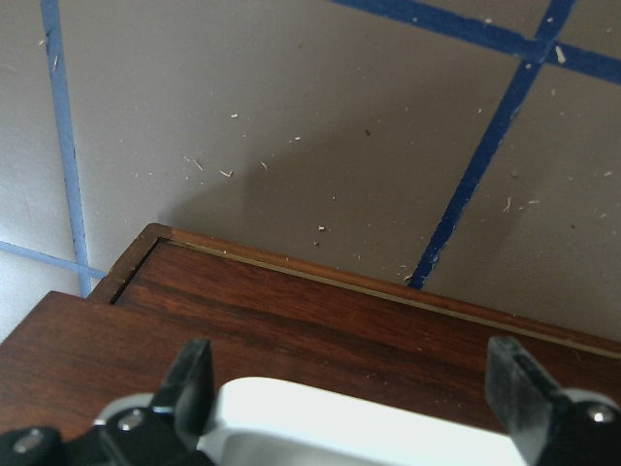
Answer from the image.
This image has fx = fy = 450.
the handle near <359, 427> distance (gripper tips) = 2.8 cm
